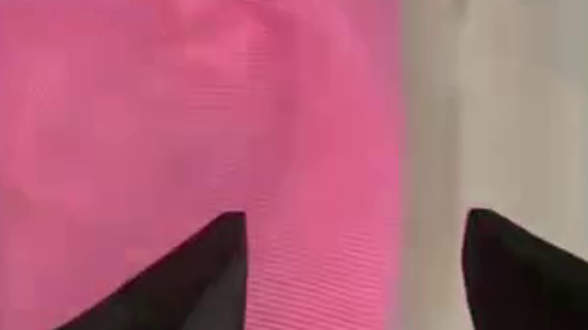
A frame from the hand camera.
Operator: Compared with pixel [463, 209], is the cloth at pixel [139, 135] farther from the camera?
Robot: no
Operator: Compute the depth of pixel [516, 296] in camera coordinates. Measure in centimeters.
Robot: roughly 8.6 centimeters
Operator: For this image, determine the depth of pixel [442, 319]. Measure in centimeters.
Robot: roughly 22.2 centimeters
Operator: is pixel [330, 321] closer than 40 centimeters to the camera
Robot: yes
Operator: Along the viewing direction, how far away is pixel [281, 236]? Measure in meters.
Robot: roughly 0.181 meters
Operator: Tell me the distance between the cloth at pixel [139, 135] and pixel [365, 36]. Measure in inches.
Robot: roughly 2.9 inches
